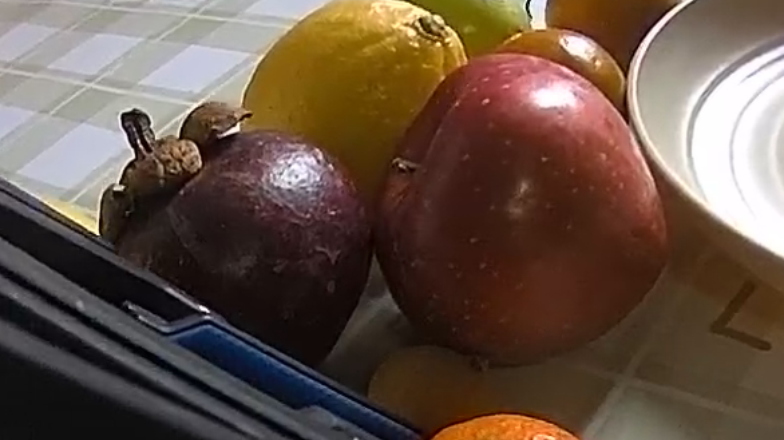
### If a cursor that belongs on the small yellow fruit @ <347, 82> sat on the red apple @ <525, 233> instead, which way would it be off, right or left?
right

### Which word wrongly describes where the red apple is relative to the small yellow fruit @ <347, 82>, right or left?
left

